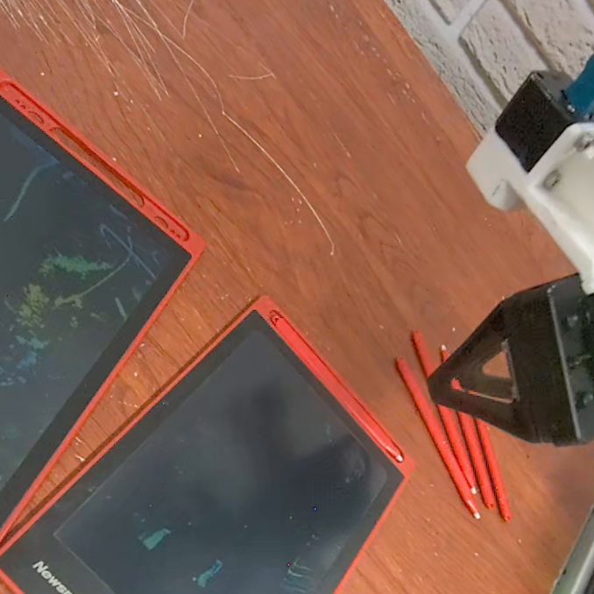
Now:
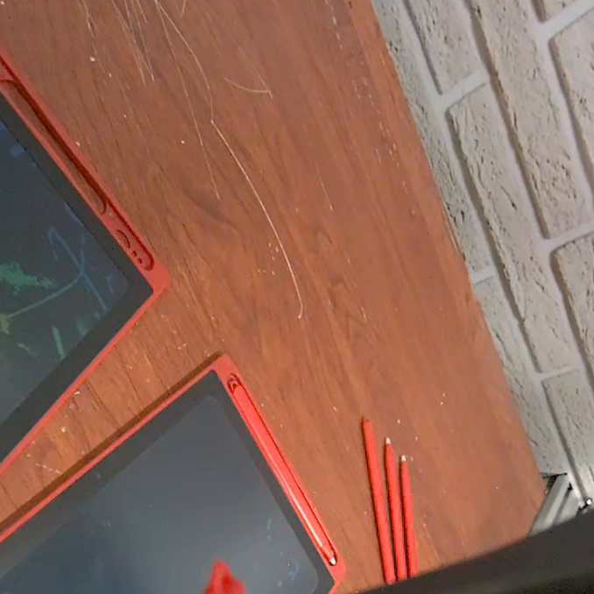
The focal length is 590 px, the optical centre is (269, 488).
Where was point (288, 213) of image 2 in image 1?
[306, 169]
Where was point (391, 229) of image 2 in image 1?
[416, 160]
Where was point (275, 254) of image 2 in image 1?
[299, 206]
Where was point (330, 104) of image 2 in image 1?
[333, 67]
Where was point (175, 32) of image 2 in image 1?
[180, 52]
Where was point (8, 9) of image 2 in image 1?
[47, 76]
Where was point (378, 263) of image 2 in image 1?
[406, 192]
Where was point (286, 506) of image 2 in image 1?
[343, 415]
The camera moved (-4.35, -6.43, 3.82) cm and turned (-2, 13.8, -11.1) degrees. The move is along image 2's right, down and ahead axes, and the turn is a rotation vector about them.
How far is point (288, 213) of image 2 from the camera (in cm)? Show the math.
Same point in image 1: (306, 169)
Lens distortion: small, but non-square pixels can throw off triangulation
Estimated depth ≈ 37.1 cm
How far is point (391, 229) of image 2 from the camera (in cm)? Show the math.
Same point in image 1: (416, 160)
Lens distortion: small, but non-square pixels can throw off triangulation
Estimated depth ≈ 45.6 cm
